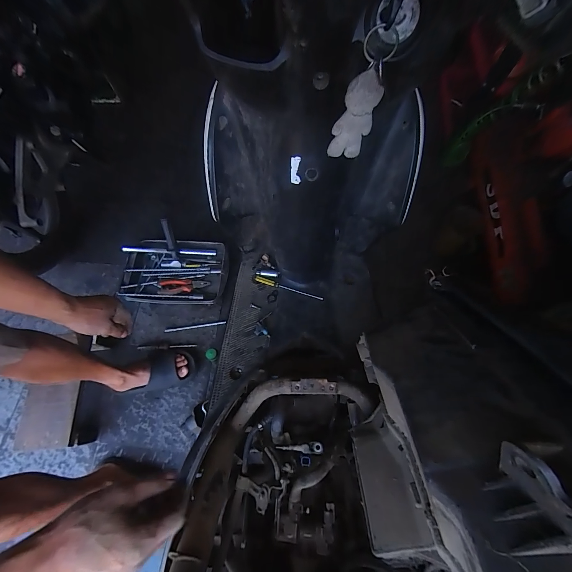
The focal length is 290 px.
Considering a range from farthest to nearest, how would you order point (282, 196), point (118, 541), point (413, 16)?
1. point (282, 196)
2. point (413, 16)
3. point (118, 541)

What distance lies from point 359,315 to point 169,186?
0.914 meters

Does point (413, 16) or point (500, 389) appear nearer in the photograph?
point (500, 389)

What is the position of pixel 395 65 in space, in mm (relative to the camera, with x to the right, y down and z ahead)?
(128, -257, 334)

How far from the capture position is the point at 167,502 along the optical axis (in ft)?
1.036

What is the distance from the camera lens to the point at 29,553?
0.246m

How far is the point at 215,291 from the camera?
40.53 inches

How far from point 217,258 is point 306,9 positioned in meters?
0.853

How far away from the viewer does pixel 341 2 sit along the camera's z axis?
273 millimetres

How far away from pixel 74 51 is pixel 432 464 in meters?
1.319

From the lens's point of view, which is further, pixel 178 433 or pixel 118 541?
pixel 178 433

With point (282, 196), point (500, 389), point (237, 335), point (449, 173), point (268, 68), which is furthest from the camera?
point (449, 173)

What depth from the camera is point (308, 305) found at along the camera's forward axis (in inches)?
29.32

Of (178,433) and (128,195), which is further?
(128,195)

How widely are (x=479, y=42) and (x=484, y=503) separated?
1.377 metres

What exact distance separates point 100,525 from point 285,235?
52.6 cm

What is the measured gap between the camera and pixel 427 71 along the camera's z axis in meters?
0.403

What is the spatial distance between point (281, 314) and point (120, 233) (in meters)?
0.767

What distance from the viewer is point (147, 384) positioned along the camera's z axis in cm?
87.6

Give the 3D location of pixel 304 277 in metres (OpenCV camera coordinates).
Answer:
(0.049, -0.022, 0.758)

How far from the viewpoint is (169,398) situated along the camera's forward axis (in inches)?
35.37

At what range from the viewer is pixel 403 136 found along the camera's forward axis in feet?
1.675

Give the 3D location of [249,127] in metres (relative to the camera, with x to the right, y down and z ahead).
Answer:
(-0.066, -0.286, 0.516)
